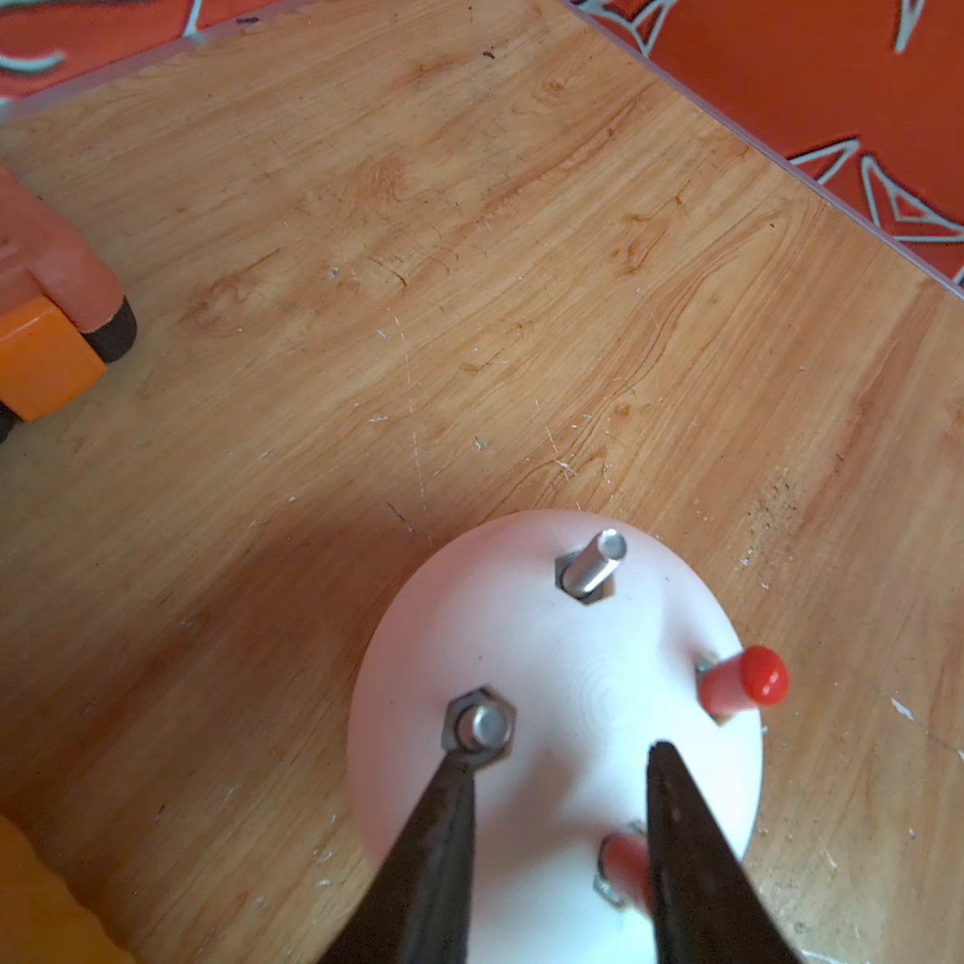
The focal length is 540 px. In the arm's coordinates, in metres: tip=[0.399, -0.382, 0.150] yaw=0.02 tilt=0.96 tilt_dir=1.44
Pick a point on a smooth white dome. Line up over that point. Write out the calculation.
Smooth white dome: pixel (549, 651)
Where the gripper would land: (534, 771)
Gap right in the image ≈ 0.002 m
Gap up in the image ≈ 0.023 m
Image right, in the arm's axes = (cos(yaw), sin(yaw)) = (cos(0.02), sin(0.02)) = (1.000, 0.020)
Image up, in the arm's axes = (-sin(yaw), cos(yaw)) = (-0.020, 1.000)
Move = gap right * image right + gap up * image up = 0.002 * (1.000, 0.020) + 0.023 * (-0.020, 1.000) = (0.002, 0.023) m
New position = tip + move = (0.399, -0.382) + (0.002, 0.023) = (0.401, -0.359) m
Distance to move = sqrt(0.002^2 + 0.023^2) = 0.023 m
Lined up before moving (within 0.02 m)? 0.023 >= 0.02, so no
